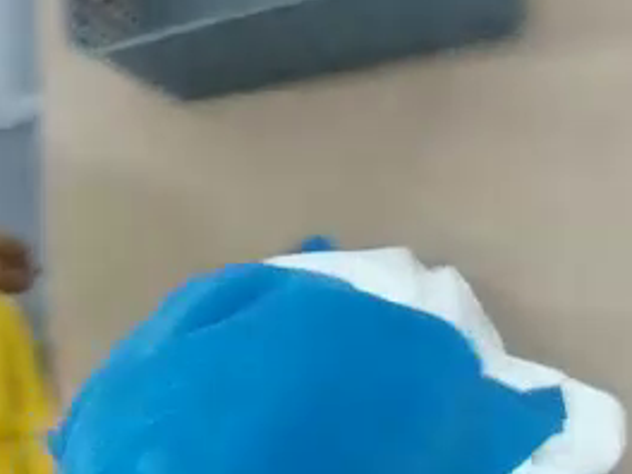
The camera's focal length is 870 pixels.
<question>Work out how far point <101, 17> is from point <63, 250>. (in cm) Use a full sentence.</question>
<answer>Measured in 3D, the distance from point <101, 17> to point <63, 250> is 19.2 centimetres.</answer>
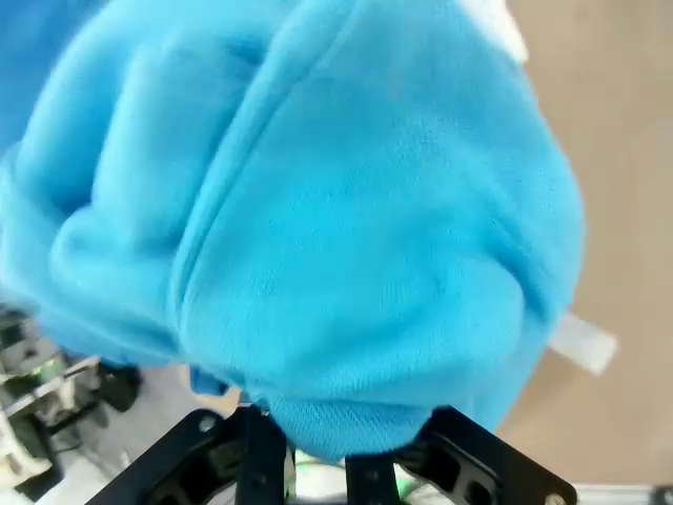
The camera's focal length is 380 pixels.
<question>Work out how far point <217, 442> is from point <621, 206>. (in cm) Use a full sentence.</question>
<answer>Measured in 3D, the distance from point <217, 442> to point <621, 206> is 28.6 centimetres.</answer>
